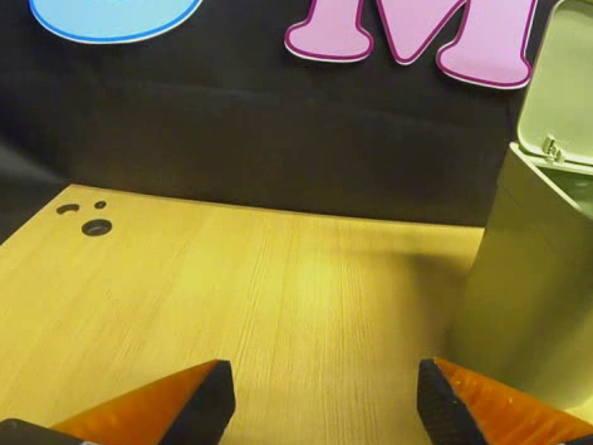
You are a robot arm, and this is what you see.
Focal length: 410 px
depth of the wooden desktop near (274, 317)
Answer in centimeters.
~50 centimeters.
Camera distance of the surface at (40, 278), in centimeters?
~50 centimeters.
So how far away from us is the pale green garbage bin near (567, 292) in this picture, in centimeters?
~26 centimeters.
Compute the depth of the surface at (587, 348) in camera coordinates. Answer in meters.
~0.28 meters.
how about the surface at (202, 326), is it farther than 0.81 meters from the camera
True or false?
False.
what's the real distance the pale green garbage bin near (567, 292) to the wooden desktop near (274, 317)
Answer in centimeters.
~35 centimeters.
